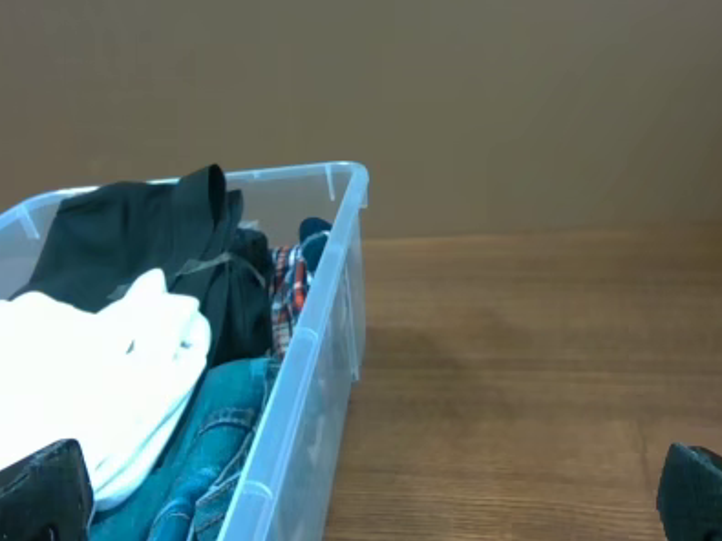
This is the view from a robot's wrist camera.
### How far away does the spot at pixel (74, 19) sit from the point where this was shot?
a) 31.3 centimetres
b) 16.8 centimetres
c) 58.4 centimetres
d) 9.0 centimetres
c) 58.4 centimetres

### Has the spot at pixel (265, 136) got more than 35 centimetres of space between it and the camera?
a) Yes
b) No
a) Yes

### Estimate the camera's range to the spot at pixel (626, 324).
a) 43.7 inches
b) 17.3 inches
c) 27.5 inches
b) 17.3 inches

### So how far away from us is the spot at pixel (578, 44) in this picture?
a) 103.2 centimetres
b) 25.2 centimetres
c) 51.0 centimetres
c) 51.0 centimetres

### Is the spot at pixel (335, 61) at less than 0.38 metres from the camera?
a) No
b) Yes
a) No

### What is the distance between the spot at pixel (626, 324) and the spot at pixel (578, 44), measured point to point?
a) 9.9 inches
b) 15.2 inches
a) 9.9 inches

